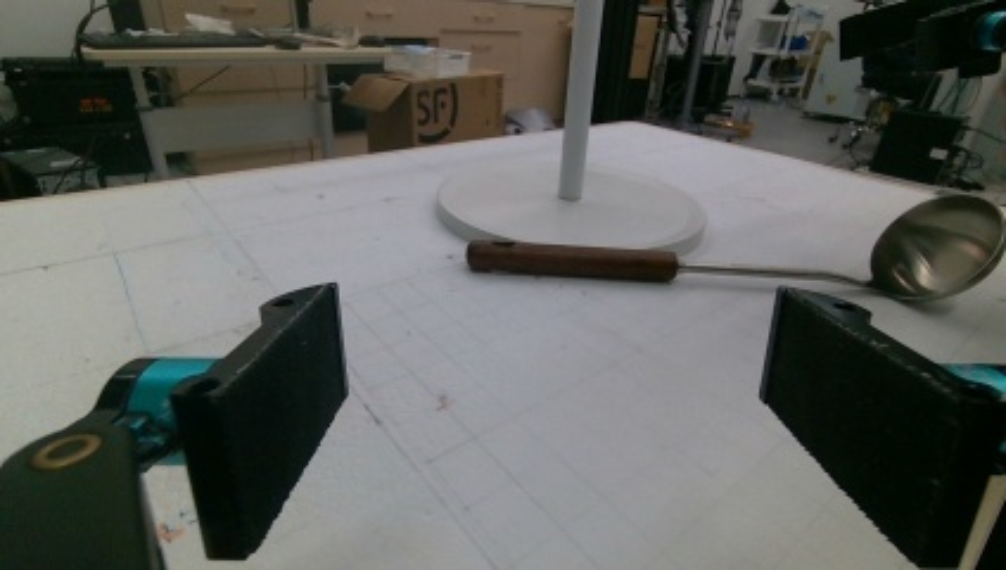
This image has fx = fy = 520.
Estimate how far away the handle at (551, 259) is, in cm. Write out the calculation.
True size ≈ 12.2 cm
Endpoints: (468, 255), (676, 267)
Size in pixels = sqrt((676 - 468)^2 + (267 - 255)^2) = 208 px
Distance = focal length * true size / size in pixels = 520 * 12.2 / 208 = 30.5 cm
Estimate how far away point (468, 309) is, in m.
0.27
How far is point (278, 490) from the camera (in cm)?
7.6
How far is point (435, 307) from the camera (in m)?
0.27
